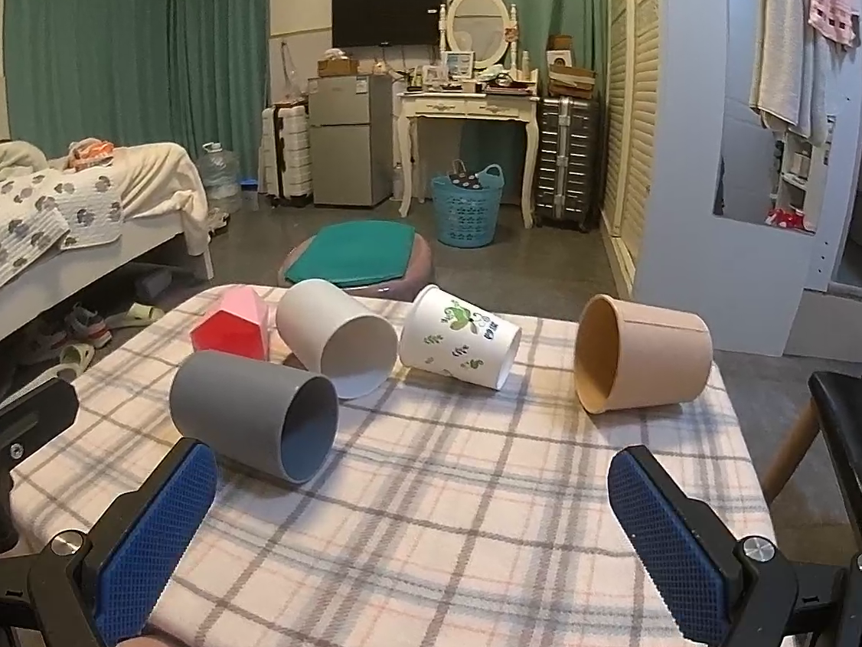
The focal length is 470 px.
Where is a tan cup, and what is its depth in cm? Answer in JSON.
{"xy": [642, 353], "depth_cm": 29.3}
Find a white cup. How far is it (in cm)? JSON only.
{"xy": [336, 338], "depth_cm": 34.0}
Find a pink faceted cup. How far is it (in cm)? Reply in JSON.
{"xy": [233, 324], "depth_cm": 36.2}
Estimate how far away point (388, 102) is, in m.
2.707
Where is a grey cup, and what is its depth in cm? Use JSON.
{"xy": [255, 415], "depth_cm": 25.6}
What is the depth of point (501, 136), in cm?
252.5
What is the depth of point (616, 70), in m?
2.016
